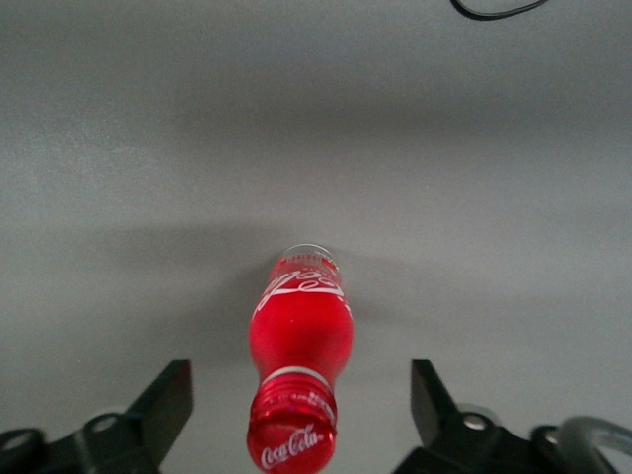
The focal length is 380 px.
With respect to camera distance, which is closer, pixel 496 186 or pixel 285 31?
pixel 285 31

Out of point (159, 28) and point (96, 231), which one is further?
point (96, 231)

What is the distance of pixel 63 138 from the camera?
26.7cm

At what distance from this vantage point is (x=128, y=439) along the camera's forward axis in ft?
0.294

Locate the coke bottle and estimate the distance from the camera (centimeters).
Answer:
(298, 355), 14.4 centimeters

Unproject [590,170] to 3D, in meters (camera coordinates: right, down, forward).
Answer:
(0.206, -0.051, 0.288)

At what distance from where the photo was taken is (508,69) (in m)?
0.273

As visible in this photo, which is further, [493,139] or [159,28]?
[493,139]

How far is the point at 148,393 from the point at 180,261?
0.181 metres

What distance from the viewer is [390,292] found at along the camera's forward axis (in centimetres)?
29.6

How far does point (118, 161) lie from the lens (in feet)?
0.889

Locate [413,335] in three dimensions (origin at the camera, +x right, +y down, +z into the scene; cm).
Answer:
(7.4, 7.8, 30.3)

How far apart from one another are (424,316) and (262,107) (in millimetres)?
201

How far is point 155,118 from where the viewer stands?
0.268m

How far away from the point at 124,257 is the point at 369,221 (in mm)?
185

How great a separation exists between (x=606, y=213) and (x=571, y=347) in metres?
0.112

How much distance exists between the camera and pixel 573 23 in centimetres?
27.0

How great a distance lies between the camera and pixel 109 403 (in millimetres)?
301
